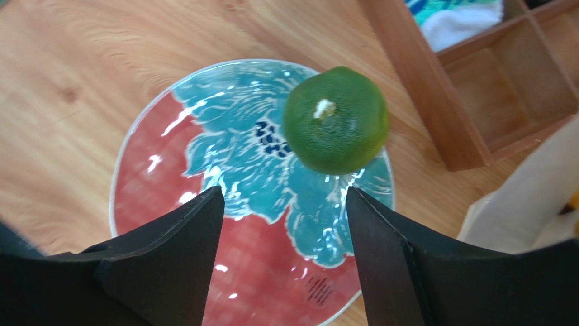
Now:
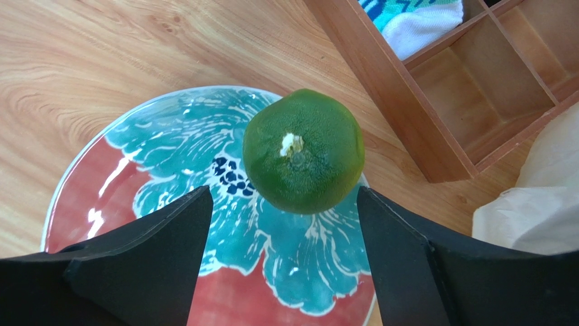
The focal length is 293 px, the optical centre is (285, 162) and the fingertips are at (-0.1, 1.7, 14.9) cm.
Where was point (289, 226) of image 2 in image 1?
[314, 189]
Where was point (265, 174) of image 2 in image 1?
[299, 132]
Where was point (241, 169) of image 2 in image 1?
[278, 133]
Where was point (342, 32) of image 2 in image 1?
[384, 24]
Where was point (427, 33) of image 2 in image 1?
[464, 30]
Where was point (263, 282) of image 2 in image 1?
[285, 232]
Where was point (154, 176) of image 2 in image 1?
[206, 129]
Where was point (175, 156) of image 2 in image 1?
[225, 115]
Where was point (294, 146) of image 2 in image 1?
[327, 110]
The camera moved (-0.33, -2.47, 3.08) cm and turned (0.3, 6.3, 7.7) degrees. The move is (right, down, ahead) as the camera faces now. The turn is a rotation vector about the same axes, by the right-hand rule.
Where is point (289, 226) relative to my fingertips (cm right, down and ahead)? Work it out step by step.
Same point in image 1: (314, 189)
Lens distortion: small
Corrected for the turn = (314, 189) rotated by (-0.3, -6.3, -7.7) degrees = (285, 188)
Parallax in y = 188 − 226 = -38 px
Pixels from centre = 188 − 162 = 26 px
Depth = (focal length × move down − pixels from centre × move ahead) / parallax = (293 × (-2.47) − 26 × 3.08) / (-38) = (-723.71 − 80.08) / (-38) = -803.79 / (-38) = 21.2 cm
Right of the camera = (x − centre x) × depth / focal length = (289 − 285) × 21.2 / 293 = 0.3 cm
Down from the camera = (y − centre y) × depth / focal length = (226 − 162) × 21.2 / 293 = 4.6 cm
From the fingertips = (right, down, depth) − fingertips = (0.3, 4.6, 21.2) − (-0.1, 1.7, 14.9) = (0.4, 2.9, 6.3) cm
If I closed now, would that point be between the fingertips? no
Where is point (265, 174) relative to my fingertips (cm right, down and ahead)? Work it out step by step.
Same point in image 1: (299, 132)
Lens distortion: small
Corrected for the turn = (299, 132) rotated by (-0.3, -6.3, -7.7) degrees = (263, 134)
Parallax in y = 134 − 174 = -40 px
Pixels from centre = 134 − 162 = -28 px
Depth = (focal length × move down − pixels from centre × move ahead) / parallax = (293 × (-2.47) − (-28) × 3.08) / (-40) = (-723.71 − (-86.24)) / (-40) = -637.47 / (-40) = 15.9 cm
Right of the camera = (x − centre x) × depth / focal length = (265 − 285) × 15.9 / 293 = -1.1 cm
Down from the camera = (y − centre y) × depth / focal length = (174 − 162) × 15.9 / 293 = 0.7 cm
From the fingertips = (right, down, depth) − fingertips = (-1.1, 0.7, 15.9) − (-0.1, 1.7, 14.9) = (-1.0, -1.0, 1.0) cm
If I closed now, would that point be between the fingertips? maybe
